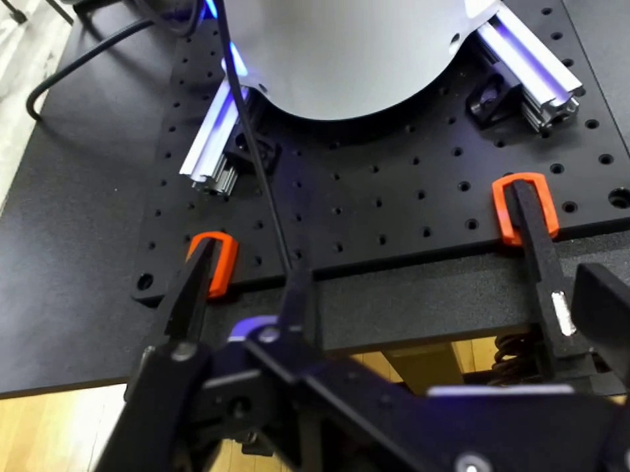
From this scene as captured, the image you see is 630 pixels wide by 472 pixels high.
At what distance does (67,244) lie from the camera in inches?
14.65

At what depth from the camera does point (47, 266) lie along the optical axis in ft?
1.20

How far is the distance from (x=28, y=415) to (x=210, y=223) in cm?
123.1

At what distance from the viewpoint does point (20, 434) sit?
124.6cm

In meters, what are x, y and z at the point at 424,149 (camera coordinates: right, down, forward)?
(0.067, -0.053, 0.291)

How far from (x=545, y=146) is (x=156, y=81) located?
331mm

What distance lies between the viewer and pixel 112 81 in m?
0.46

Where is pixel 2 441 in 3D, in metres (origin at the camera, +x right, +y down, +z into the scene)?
(-0.760, 0.502, 1.254)

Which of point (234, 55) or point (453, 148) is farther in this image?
point (234, 55)

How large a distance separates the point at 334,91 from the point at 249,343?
0.691 feet

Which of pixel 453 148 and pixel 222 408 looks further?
pixel 453 148

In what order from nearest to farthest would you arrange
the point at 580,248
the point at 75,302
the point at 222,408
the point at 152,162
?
the point at 222,408, the point at 580,248, the point at 75,302, the point at 152,162

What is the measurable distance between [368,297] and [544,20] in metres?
0.22

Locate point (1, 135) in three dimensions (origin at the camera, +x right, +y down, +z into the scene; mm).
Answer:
(-1133, -368, 1850)

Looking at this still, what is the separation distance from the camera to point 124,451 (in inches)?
3.22

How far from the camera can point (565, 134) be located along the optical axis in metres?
0.26

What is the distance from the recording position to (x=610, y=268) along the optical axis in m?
0.23

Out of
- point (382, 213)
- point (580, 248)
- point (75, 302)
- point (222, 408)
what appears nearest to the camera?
point (222, 408)

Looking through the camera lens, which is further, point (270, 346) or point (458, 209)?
point (458, 209)

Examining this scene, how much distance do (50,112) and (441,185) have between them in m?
0.38

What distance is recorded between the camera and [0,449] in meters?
1.24

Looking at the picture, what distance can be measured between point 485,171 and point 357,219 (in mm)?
78

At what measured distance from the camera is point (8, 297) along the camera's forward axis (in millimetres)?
364
